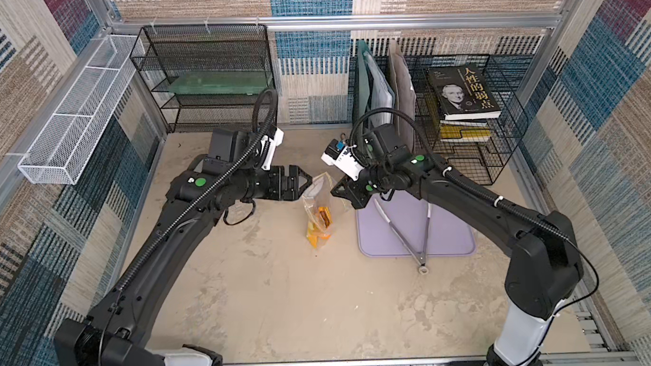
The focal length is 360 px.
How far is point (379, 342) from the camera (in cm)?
80.8
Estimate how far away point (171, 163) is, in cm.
114.1
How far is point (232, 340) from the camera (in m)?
0.820
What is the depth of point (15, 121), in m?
0.669
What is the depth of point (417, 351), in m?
0.798
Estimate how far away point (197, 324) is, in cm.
83.9
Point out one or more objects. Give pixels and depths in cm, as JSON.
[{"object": "metal tongs", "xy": [423, 270], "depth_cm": 89.1}, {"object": "black portrait book", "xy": [462, 93], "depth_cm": 99.7}, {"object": "yellow book", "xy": [459, 131], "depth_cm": 92.3}, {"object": "brown envelope folder", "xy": [402, 106], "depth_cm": 102.4}, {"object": "green folder", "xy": [363, 61], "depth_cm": 98.9}, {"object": "black wire file organizer", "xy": [478, 107], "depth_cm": 95.4}]
